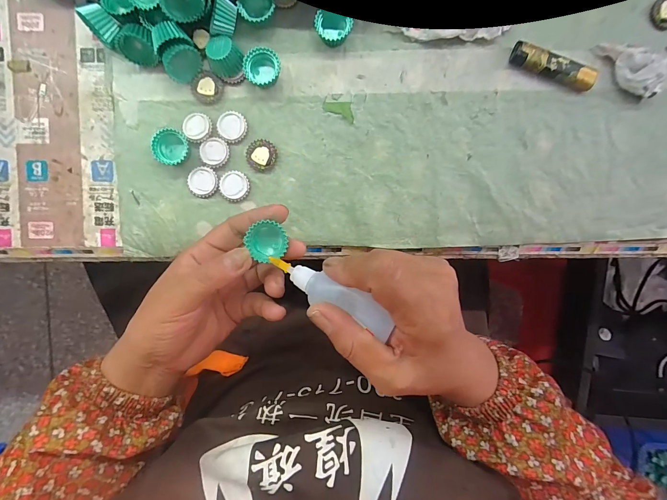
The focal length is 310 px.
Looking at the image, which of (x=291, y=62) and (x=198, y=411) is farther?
(x=198, y=411)

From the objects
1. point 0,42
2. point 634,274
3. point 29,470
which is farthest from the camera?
point 634,274

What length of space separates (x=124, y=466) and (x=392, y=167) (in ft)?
1.14

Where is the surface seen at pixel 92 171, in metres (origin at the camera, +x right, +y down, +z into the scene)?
(-0.225, -0.074, 0.294)

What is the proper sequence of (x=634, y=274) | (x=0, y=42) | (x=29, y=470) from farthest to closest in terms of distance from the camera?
(x=634, y=274) > (x=0, y=42) > (x=29, y=470)

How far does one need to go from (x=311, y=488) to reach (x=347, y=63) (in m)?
0.35

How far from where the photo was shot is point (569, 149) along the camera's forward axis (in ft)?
0.99

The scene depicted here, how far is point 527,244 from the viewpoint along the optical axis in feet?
1.01

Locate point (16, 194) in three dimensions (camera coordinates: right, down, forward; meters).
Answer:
(-0.296, -0.052, 0.293)

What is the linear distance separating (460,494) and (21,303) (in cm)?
144.1

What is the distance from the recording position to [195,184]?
29.1cm

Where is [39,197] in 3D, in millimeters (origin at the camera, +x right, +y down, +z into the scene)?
(-275, -49, 294)

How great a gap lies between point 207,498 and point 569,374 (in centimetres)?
57.4

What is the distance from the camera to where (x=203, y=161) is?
11.43 inches

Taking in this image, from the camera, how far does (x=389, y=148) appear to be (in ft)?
0.98

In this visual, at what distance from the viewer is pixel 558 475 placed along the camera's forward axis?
0.23 m

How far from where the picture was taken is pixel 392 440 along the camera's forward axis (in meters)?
0.22

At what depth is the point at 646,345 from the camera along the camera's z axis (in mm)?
563

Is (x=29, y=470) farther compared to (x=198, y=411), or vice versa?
(x=198, y=411)

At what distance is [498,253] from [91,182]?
0.40m

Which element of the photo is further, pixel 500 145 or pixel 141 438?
pixel 500 145

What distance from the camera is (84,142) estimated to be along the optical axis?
0.960 ft

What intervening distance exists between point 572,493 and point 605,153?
29.5 centimetres
